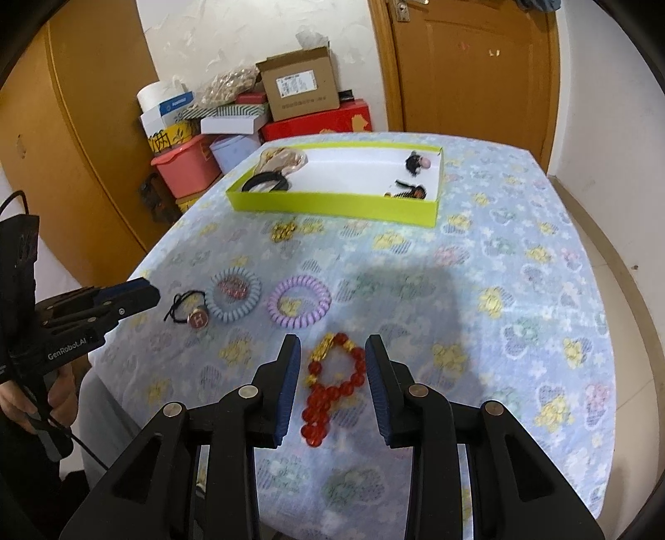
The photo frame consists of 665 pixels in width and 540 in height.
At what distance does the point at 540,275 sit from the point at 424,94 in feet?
3.170

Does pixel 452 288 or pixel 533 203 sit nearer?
pixel 452 288

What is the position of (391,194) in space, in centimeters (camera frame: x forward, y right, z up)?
(29.3, 7.3, 10.2)

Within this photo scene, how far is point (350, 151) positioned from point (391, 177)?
0.090 m

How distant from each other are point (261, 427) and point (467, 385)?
139 mm

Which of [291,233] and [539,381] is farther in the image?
[291,233]

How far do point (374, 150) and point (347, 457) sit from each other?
378 millimetres

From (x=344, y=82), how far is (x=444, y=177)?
0.819 m

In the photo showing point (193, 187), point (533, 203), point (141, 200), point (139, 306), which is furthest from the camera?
point (193, 187)

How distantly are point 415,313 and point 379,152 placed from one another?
0.883 feet

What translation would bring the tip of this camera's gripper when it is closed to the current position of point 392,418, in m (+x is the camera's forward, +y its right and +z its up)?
(-0.061, 0.017, -0.006)

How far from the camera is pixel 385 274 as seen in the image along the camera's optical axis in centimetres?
21.8

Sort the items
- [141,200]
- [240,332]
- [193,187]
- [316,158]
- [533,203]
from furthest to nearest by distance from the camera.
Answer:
1. [193,187]
2. [141,200]
3. [316,158]
4. [533,203]
5. [240,332]

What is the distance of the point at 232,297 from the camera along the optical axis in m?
0.233

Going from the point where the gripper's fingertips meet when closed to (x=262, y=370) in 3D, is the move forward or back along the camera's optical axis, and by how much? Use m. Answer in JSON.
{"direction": "back", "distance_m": 0.039}

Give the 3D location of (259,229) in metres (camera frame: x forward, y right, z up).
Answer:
(0.299, -0.088, 0.060)

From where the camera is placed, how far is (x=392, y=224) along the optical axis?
26.1 cm

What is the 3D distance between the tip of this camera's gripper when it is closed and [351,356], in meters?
0.051

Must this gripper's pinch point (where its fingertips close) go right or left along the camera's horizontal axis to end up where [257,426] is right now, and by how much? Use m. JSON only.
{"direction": "left", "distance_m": 0.023}

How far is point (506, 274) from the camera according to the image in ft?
0.627

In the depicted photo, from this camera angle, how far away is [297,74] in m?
0.659

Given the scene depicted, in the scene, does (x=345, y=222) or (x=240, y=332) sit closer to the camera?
(x=240, y=332)

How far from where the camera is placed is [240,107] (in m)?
0.690

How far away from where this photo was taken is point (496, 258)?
0.671 ft

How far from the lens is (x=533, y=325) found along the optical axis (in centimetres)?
15.4

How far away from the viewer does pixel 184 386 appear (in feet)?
0.581

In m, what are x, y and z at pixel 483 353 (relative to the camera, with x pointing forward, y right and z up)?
(0.154, 0.109, -0.054)
